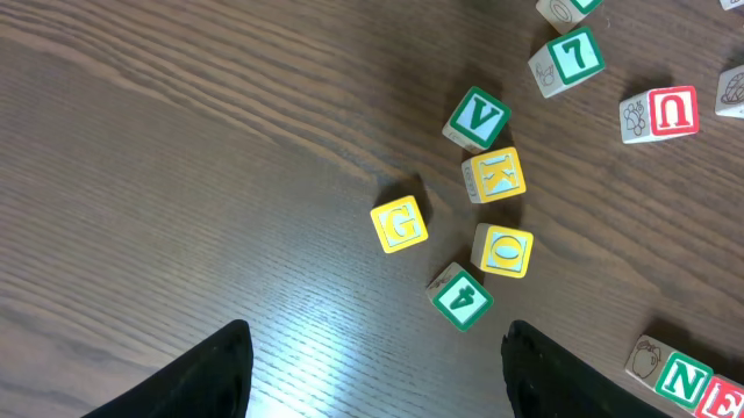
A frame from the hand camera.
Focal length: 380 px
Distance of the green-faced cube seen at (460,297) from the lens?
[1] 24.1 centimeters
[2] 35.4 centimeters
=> 1
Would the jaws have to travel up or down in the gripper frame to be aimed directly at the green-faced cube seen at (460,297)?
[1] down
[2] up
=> 1
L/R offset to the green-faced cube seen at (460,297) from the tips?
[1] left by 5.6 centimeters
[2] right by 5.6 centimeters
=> 2
